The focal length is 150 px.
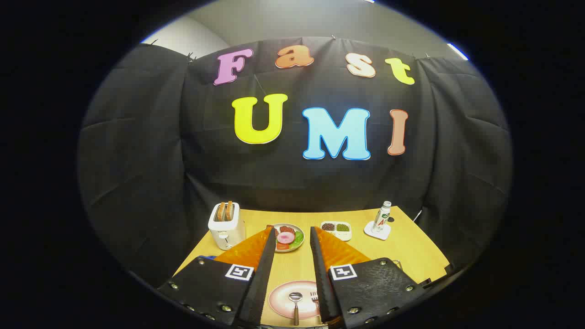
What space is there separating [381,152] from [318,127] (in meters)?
0.403

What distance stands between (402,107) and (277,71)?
763mm

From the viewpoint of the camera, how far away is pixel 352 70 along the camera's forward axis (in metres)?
0.613

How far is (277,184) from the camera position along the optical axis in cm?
81.6

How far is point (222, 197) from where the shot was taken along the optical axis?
2.760ft

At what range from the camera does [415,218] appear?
79.7cm

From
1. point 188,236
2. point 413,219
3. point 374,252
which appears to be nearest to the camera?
point 374,252

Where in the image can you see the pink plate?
(280, 302)

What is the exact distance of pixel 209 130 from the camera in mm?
709

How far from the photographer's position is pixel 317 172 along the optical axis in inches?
31.32

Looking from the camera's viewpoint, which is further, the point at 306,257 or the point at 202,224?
the point at 202,224

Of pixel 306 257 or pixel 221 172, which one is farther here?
pixel 221 172

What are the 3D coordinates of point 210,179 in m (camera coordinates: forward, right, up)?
(0.801, -0.514, -0.061)

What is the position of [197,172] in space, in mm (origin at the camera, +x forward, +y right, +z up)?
(786, -606, -17)

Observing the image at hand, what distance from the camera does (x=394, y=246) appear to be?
519mm

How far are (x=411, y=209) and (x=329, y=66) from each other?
48.91 inches

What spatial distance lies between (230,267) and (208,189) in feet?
3.007

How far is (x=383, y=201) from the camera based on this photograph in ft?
2.835
